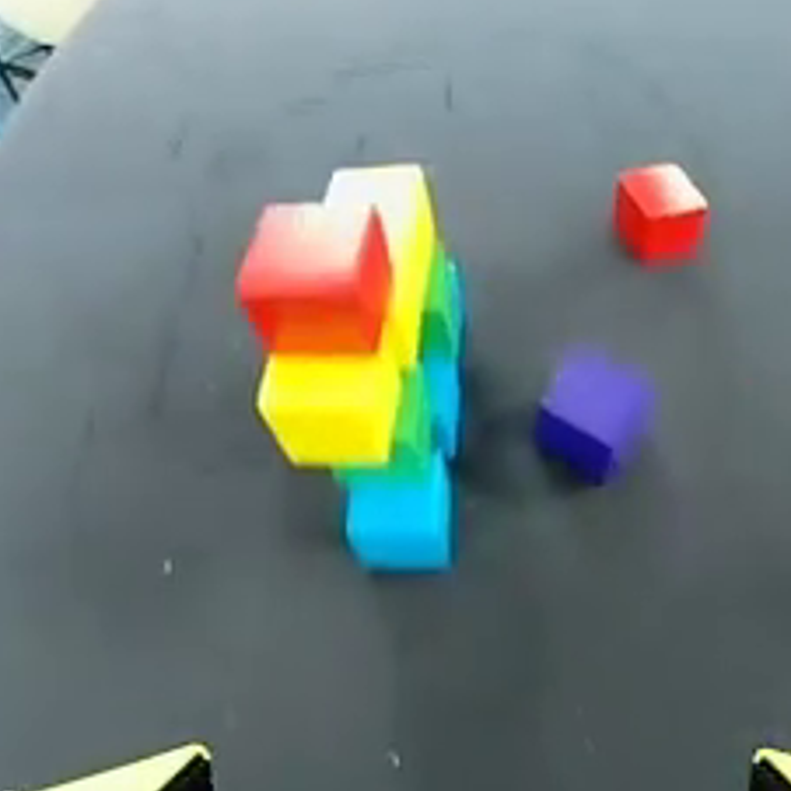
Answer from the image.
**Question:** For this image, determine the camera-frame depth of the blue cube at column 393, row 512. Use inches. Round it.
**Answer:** Around 9 in.

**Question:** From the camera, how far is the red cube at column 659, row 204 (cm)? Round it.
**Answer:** It's about 29 cm away.

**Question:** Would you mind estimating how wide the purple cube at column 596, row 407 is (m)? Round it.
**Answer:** 0.04 m, roughly.

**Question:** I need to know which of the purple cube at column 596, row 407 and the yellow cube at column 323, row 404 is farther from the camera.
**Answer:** The purple cube is farther.

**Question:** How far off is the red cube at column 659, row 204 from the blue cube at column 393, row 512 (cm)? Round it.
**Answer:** About 17 cm, straight-line.

